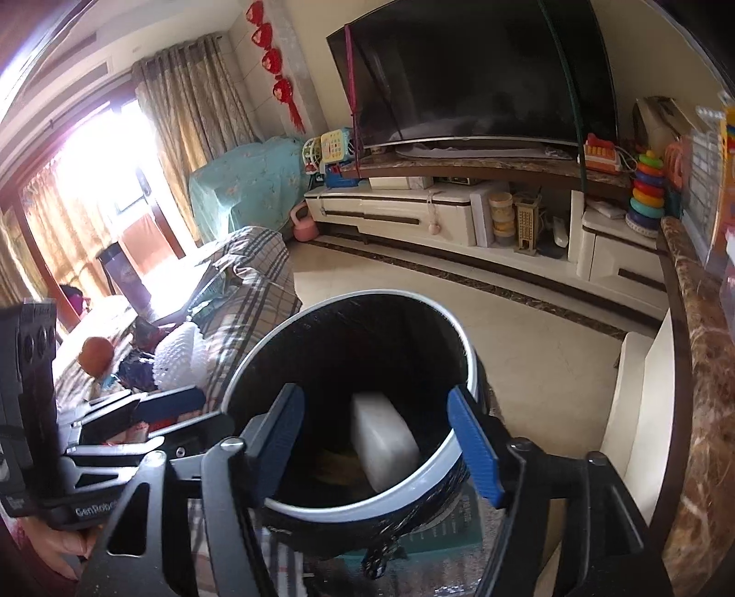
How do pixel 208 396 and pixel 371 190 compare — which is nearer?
pixel 208 396

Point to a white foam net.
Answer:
(179, 353)

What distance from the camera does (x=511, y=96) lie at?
2.192 ft

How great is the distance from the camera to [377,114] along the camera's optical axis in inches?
44.90

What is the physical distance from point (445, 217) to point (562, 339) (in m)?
0.618

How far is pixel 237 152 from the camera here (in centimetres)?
184.4

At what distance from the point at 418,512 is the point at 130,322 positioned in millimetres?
718

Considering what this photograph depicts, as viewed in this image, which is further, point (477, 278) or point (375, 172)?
point (375, 172)

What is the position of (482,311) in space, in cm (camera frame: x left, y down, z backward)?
(-37.2, -1.5, -91.7)

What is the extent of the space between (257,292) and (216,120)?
8.383 feet

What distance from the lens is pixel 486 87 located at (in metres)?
0.707

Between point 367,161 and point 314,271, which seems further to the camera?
point 314,271

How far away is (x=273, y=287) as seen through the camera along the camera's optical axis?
0.445m

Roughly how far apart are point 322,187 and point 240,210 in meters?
0.539

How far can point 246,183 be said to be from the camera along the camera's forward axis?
1588 millimetres

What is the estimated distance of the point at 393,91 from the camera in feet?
3.236

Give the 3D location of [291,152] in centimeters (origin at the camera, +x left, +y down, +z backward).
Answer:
(54.5, -107.9, -159.6)

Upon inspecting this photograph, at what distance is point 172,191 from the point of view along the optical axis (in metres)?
1.804
